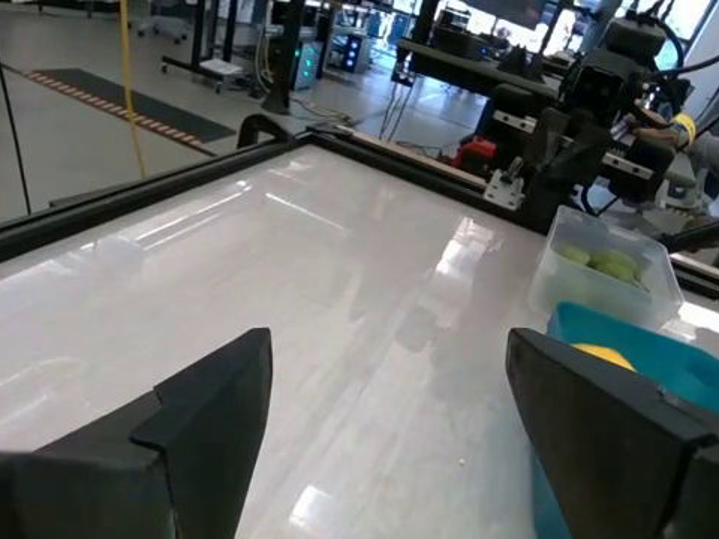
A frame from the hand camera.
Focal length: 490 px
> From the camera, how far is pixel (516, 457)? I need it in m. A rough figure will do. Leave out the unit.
0.3
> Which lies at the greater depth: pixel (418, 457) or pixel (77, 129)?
pixel (77, 129)
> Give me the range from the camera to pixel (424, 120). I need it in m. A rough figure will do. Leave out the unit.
4.1
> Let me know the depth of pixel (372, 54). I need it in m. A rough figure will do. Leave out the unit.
4.9
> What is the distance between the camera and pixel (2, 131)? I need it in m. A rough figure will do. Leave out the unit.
2.5
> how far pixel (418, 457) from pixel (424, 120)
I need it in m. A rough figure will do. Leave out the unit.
4.1
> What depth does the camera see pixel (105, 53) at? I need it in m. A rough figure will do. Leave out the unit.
4.2
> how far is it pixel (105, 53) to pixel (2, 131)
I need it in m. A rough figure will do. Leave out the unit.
2.1
